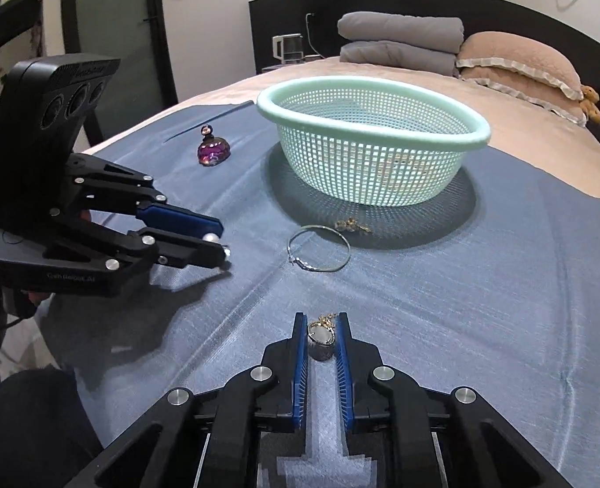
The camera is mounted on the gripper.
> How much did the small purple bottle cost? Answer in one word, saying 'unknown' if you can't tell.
Unknown
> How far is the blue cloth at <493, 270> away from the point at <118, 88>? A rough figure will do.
189 cm
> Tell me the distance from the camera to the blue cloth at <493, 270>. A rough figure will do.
15 cm
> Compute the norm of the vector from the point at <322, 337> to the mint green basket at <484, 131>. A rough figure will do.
19 cm
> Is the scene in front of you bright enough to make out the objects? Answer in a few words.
Yes, it's well lit
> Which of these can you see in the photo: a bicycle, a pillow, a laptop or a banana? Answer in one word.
Pillow
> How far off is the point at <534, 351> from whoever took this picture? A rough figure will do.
10 cm
